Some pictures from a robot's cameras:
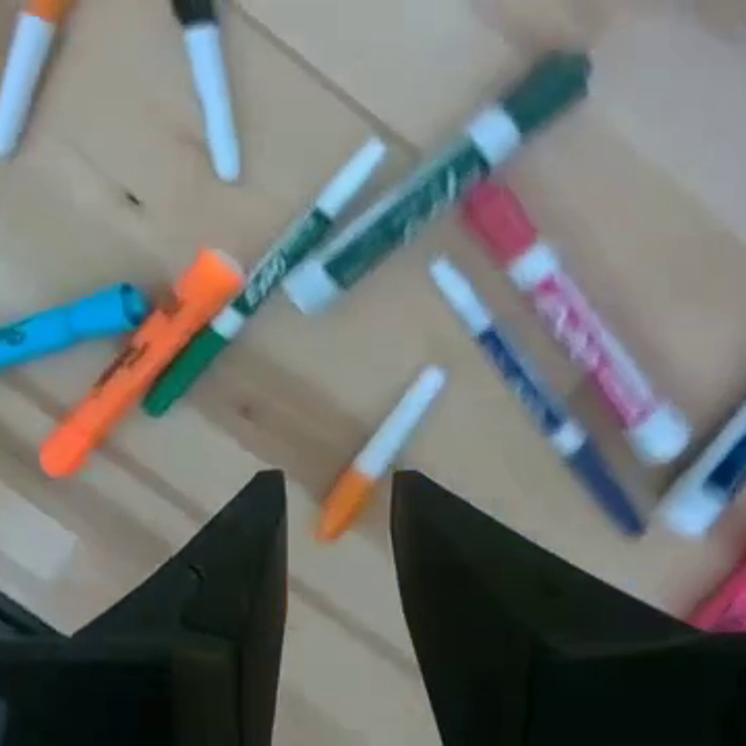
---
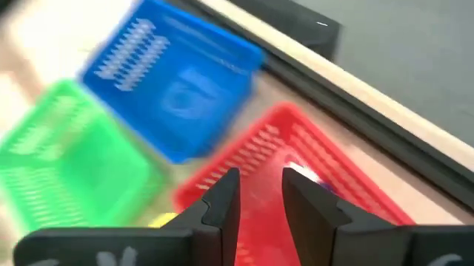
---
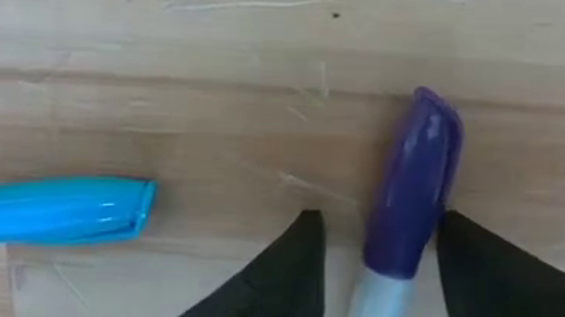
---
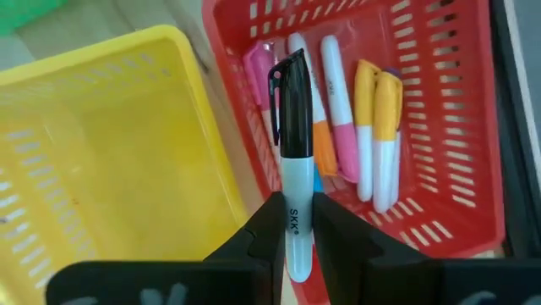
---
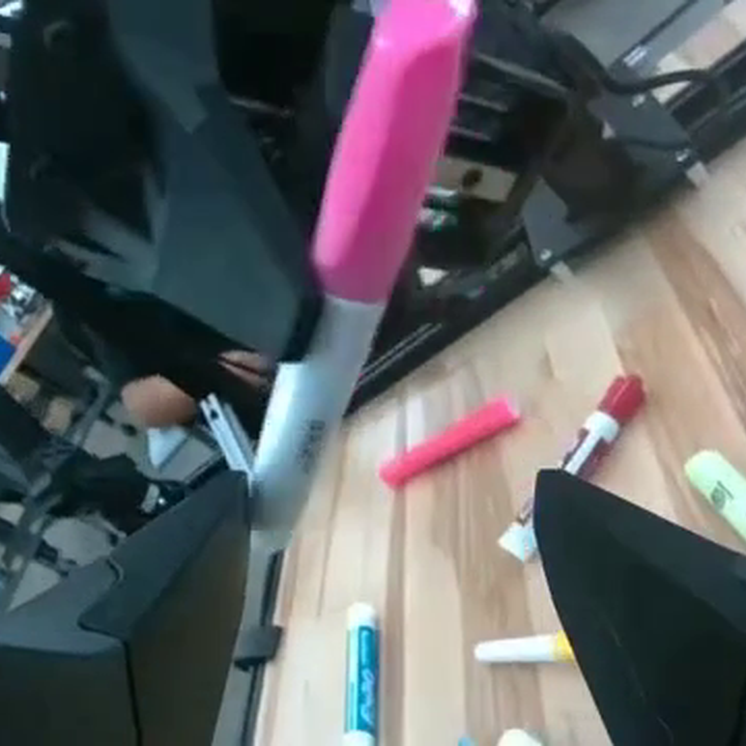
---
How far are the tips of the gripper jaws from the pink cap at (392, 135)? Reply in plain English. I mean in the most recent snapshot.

Measured from the fingertips, the pink cap at (392, 135) is 5.6 centimetres away.

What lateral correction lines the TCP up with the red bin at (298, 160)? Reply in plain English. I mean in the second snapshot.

To line the gripper up with the red bin at (298, 160), it needs to move 4.3 centimetres to the right.

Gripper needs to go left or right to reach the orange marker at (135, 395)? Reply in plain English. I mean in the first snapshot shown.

Relative to the end effector, the orange marker at (135, 395) falls on the left.

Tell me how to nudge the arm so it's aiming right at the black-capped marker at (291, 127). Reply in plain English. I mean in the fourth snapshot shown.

Depth aside, aligning with the black-capped marker at (291, 127) needs a move of 0.4 centimetres to the left and 3.2 centimetres up.

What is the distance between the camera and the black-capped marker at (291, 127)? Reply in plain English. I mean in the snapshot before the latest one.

Seen from the camera, the black-capped marker at (291, 127) lies at a depth of 9.2 centimetres.

